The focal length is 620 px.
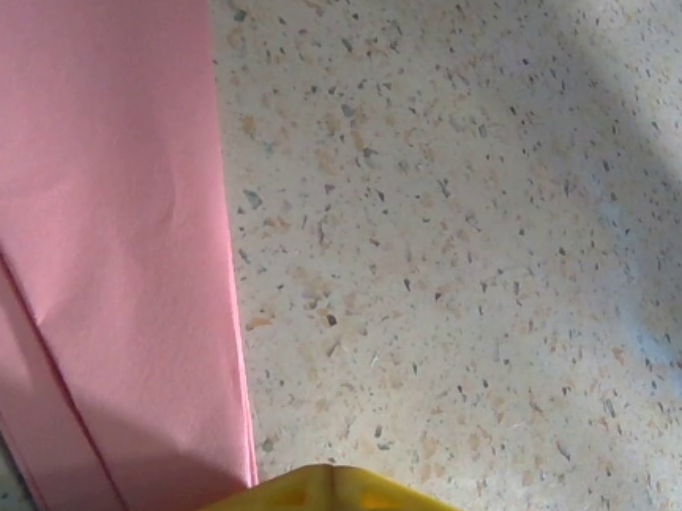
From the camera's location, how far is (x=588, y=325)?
16.7cm

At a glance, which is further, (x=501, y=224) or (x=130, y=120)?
(x=501, y=224)

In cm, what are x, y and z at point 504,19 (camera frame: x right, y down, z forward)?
(4.6, -6.7, 17.8)

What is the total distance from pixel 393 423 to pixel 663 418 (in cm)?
11.1

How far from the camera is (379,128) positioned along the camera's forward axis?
0.133 metres

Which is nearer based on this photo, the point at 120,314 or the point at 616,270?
the point at 120,314

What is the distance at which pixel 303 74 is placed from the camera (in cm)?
12.2

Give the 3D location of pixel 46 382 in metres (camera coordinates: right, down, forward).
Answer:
(-0.038, 0.016, 0.077)

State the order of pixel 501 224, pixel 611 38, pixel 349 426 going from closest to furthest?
1. pixel 349 426
2. pixel 501 224
3. pixel 611 38

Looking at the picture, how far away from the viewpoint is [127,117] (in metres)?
0.091

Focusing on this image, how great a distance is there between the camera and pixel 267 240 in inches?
4.20

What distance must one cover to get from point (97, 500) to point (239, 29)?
8.3 centimetres

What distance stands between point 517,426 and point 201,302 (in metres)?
0.082

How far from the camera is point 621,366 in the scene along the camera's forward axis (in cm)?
17.4

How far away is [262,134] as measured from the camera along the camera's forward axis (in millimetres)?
112

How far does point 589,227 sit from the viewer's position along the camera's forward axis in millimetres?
181

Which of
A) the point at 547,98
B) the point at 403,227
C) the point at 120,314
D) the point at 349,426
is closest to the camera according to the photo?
the point at 120,314

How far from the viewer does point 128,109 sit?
0.091 m

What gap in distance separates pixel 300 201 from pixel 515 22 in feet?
0.349

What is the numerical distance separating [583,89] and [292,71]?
119mm

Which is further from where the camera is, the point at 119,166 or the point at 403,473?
the point at 403,473

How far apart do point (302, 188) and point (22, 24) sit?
5.2 cm

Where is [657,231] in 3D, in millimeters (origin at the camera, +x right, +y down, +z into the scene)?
(107, -8, 210)
